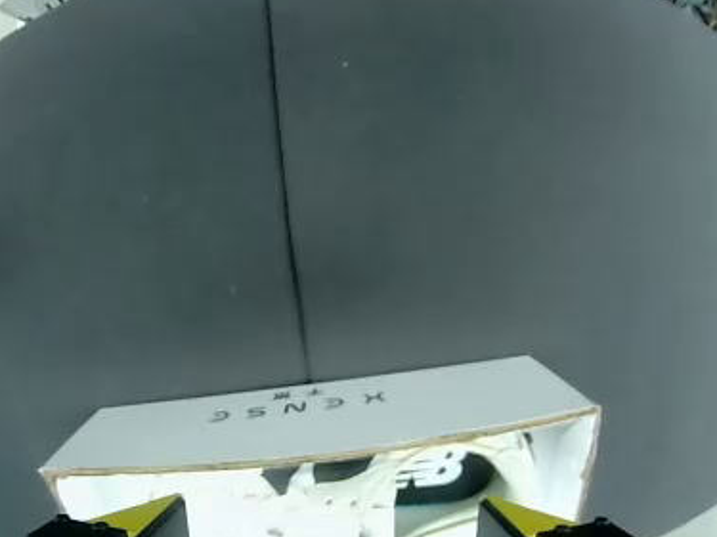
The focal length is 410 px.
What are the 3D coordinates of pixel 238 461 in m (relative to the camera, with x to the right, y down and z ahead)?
(-0.067, 0.104, 0.196)

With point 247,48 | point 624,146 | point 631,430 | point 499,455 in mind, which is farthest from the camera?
point 631,430

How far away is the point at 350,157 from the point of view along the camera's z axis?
0.282m

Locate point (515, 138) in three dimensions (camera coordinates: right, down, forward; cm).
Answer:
(12.1, -10.6, 28.8)

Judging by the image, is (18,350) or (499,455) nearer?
(499,455)

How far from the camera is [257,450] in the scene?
207mm

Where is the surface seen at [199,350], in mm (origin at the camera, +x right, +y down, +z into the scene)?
(-121, 60, 286)

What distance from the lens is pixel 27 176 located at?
25.9 centimetres

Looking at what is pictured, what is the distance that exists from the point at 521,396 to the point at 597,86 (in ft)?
0.906

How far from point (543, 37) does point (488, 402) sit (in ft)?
0.991

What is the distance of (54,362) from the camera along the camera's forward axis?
10.89 inches

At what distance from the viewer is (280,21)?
26.7cm

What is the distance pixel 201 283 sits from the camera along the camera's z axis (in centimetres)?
28.2

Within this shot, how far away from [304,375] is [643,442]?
1.206 feet

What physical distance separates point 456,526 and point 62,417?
349mm

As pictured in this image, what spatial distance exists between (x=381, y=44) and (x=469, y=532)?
0.348 m

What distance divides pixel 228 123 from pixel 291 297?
0.453ft

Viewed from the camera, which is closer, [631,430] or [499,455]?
[499,455]

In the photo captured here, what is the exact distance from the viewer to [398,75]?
27.8cm

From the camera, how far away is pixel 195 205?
0.906ft

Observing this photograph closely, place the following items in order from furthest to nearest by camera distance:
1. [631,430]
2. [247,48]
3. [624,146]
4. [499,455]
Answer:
[631,430], [624,146], [247,48], [499,455]

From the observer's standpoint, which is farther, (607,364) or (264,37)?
(607,364)

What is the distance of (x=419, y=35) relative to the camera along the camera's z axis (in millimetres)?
275
